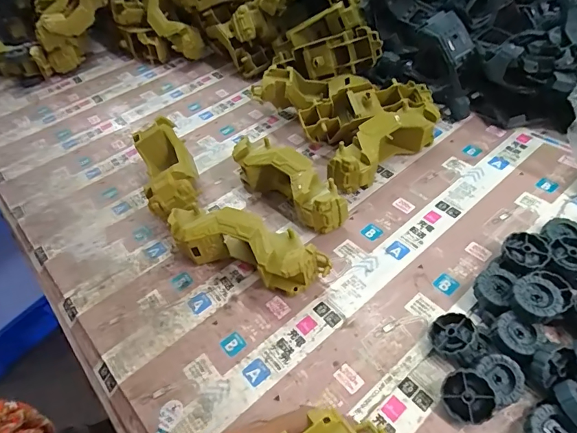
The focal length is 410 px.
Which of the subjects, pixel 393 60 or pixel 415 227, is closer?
pixel 415 227

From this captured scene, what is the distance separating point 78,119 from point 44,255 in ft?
1.00

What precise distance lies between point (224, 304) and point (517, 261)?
0.934 ft

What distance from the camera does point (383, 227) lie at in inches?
18.01

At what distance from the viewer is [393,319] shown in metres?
0.38

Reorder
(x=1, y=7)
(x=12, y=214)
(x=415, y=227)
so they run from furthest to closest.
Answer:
(x=1, y=7), (x=12, y=214), (x=415, y=227)

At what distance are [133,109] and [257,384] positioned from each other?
529mm

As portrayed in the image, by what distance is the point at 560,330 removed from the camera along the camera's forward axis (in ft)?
1.19

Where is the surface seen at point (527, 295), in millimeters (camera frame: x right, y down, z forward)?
(202, 67, 347)

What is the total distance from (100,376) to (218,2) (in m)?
0.64

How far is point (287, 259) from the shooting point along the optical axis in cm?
37.6

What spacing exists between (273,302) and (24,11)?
91.6 cm

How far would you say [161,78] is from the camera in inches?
29.82

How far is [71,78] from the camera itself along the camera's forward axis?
0.80 metres

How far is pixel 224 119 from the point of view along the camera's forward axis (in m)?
0.65

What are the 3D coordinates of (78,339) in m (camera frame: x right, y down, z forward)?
(-0.214, 0.125, 0.418)

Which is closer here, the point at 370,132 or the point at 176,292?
the point at 176,292

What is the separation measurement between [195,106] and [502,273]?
0.52m

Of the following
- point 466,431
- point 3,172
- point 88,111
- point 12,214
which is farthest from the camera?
point 88,111

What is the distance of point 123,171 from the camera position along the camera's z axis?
57.9 centimetres

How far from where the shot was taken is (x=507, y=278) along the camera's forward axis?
1.211 feet

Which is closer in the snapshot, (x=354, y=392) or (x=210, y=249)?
(x=354, y=392)

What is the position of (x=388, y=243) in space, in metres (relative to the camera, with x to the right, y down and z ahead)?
(0.108, 0.029, 0.440)
